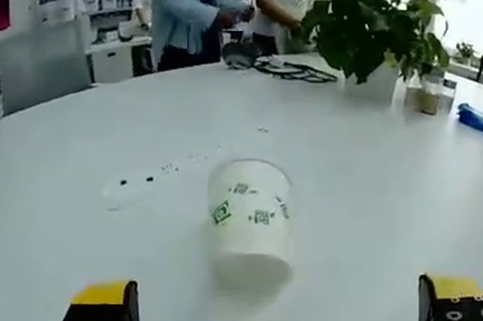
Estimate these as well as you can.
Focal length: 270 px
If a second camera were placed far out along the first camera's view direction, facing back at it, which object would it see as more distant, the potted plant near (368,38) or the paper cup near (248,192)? the paper cup
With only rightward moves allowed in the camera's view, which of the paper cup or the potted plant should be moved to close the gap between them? the paper cup
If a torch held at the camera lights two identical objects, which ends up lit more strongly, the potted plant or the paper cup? the paper cup
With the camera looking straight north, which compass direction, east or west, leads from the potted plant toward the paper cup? west
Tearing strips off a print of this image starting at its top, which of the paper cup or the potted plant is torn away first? the potted plant
